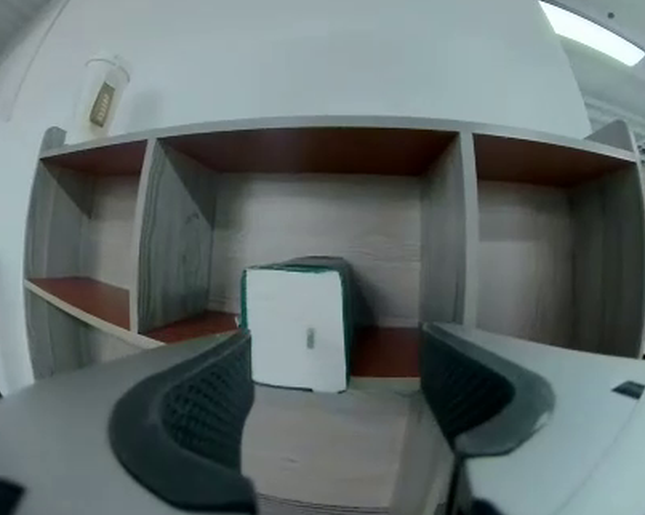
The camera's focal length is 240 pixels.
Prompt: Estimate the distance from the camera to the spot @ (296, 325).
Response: ~6.5 inches

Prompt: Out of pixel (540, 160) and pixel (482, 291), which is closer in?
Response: Pixel (540, 160)

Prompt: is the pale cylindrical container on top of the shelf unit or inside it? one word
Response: top

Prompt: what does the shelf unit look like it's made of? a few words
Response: wood or wood-look board

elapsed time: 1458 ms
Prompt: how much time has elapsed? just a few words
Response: 1458 ms

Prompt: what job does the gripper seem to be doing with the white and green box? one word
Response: shelving

